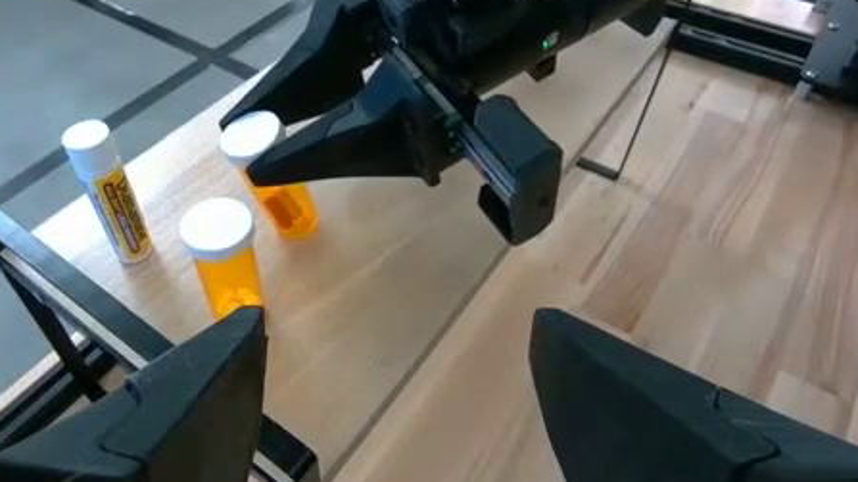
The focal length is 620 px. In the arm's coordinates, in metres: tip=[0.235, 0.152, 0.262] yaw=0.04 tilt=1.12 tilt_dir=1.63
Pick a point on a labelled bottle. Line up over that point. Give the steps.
Labelled bottle: at (89, 144)
Going straight down, the gripper lands: below the image
Offset right in the image ≈ -0.118 m
Offset up in the image ≈ 0.132 m
Image right, in the arm's axes = (cos(yaw), sin(yaw)) = (cos(0.04), sin(0.04)) = (0.999, 0.040)
Image up, in the arm's axes = (-sin(yaw), cos(yaw)) = (-0.040, 0.999)
Move = offset right × image right + offset up × image up = -0.118 × (0.999, 0.040) + 0.132 × (-0.040, 0.999) = (-0.123, 0.127) m
Target = tip + move = (0.235, 0.152) + (-0.123, 0.127) = (0.112, 0.279) m
Distance to move = √((-0.123)² + 0.127²) = 0.177 m
Lined up before moving (within 0.02 m)? 0.177 ≥ 0.02, so no
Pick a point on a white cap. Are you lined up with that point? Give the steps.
White cap: at (217, 223)
Going straight down, the gripper lands: below the image
Offset right in the image ≈ -0.063 m
Offset up in the image ≈ 0.098 m
Image right, in the arm's axes = (cos(yaw), sin(yaw)) = (cos(0.04), sin(0.04)) = (0.999, 0.040)
Image up, in the arm's axes = (-sin(yaw), cos(yaw)) = (-0.040, 0.999)
Move = offset right × image right + offset up × image up = -0.063 × (0.999, 0.040) + 0.098 × (-0.040, 0.999) = (-0.067, 0.095) m
Target = tip + move = (0.235, 0.152) + (-0.067, 0.095) = (0.168, 0.247) m
Distance to move = √((-0.067)² + 0.095²) = 0.116 m
Lined up (within 0.02 m)? 0.116 ≥ 0.02, so no
